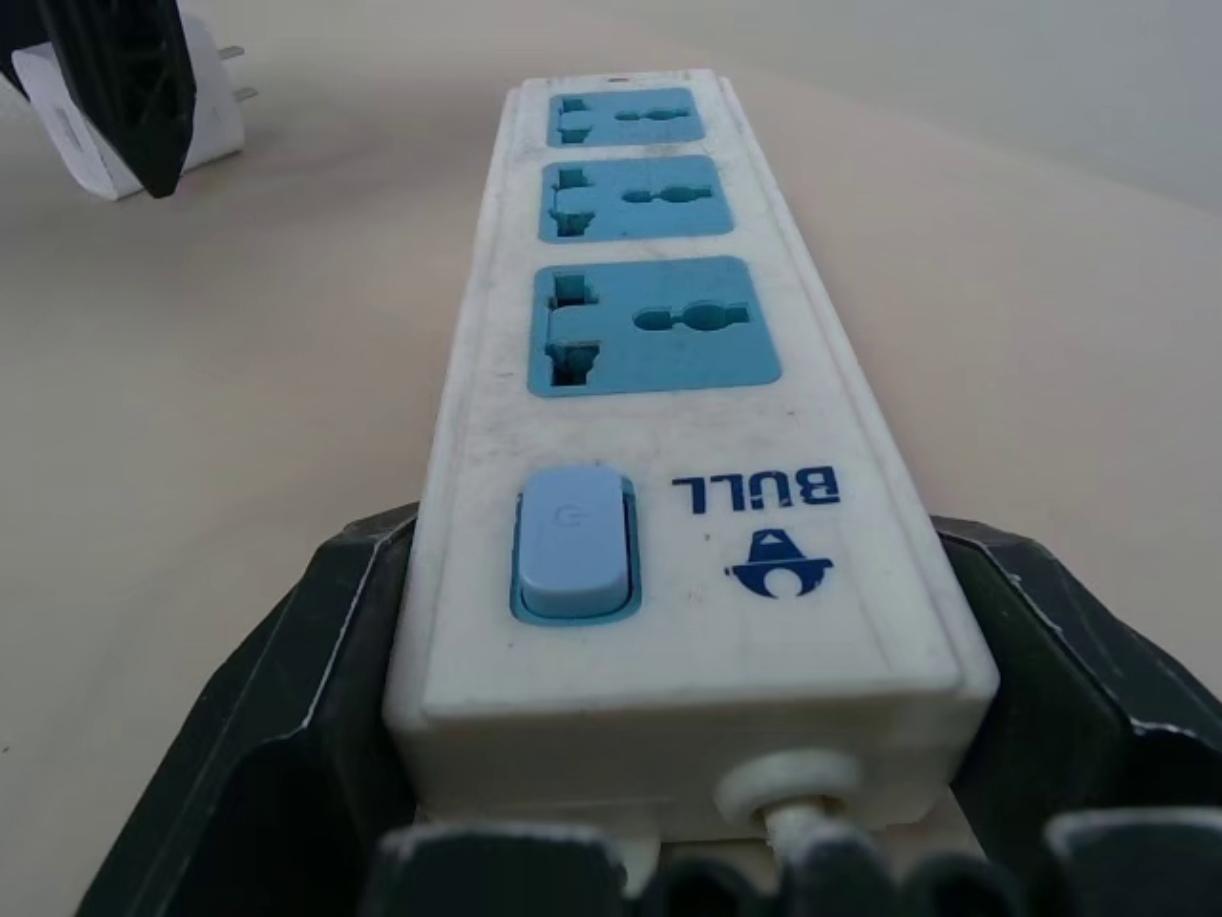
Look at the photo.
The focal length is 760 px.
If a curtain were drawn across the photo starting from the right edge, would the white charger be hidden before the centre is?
no

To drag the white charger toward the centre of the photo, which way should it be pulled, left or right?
right

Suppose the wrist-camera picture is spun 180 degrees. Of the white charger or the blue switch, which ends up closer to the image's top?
the blue switch

